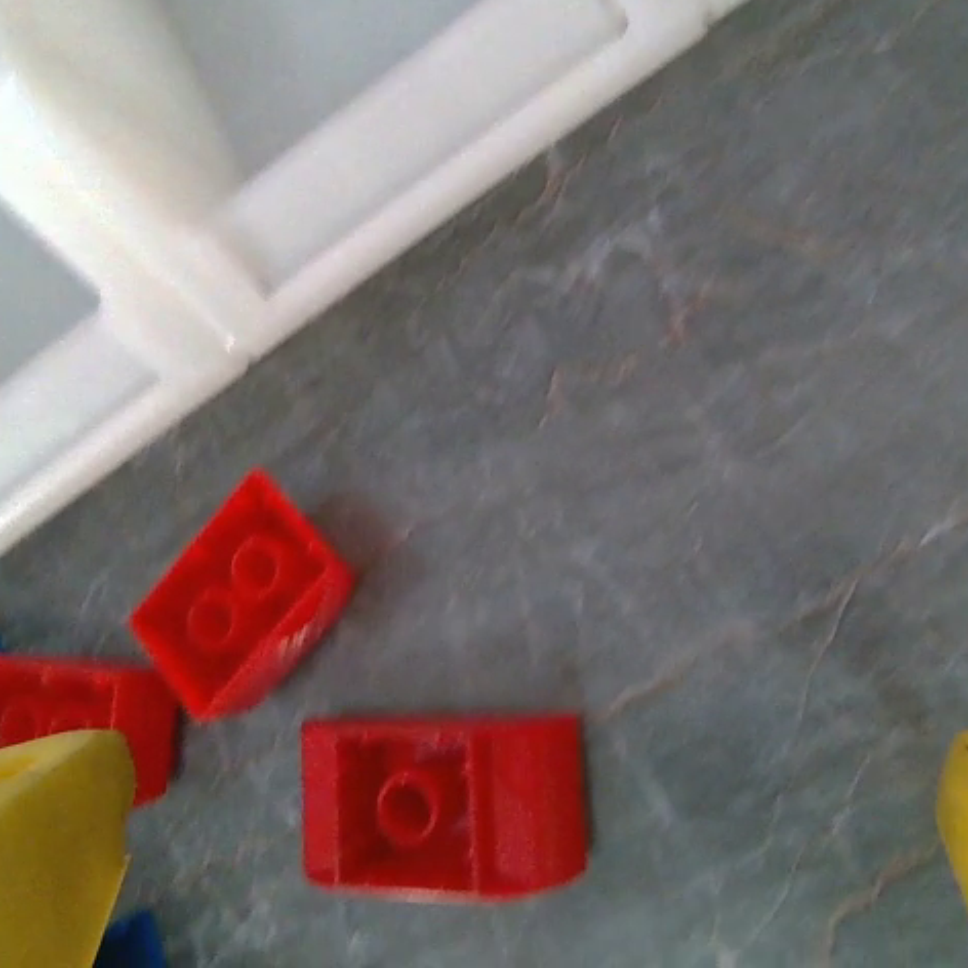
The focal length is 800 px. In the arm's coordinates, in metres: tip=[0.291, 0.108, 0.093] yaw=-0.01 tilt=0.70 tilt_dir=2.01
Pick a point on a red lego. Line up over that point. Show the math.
Red lego: pixel (425, 809)
Spot straight below the gripper: (669, 697)
Error right in the picture ≈ -0.046 m
Error up in the picture ≈ -0.021 m
Picture right, in the arm's axes = (cos(yaw), sin(yaw)) = (cos(-0.01), sin(-0.01)) = (1.000, -0.010)
Picture up, in the arm's axes = (-sin(yaw), cos(yaw)) = (0.010, 1.000)
Move = error right × picture right + error up × picture up = -0.046 × (1.000, -0.010) + (-0.021) × (0.010, 1.000) = (-0.046, -0.021) m
New position = tip + move = (0.291, 0.108) + (-0.046, -0.021) = (0.245, 0.087) m
Distance to move = √((-0.046)² + (-0.021)²) = 0.051 m
Lined up before moving (within 0.02 m)? 0.051 ≥ 0.02, so no
